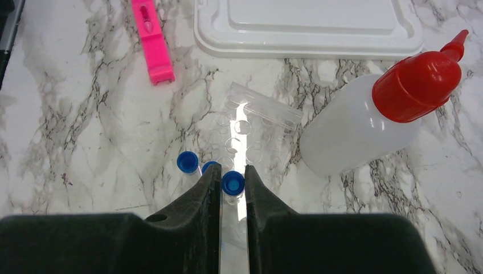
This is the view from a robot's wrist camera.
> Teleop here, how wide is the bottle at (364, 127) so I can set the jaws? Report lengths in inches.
2 in.
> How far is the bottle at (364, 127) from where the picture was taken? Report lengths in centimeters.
16 cm.
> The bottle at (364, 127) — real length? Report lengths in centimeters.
14 cm.
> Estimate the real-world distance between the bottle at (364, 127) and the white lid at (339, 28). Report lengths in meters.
0.19 m.
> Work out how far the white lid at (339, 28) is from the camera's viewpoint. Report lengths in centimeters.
30 cm.
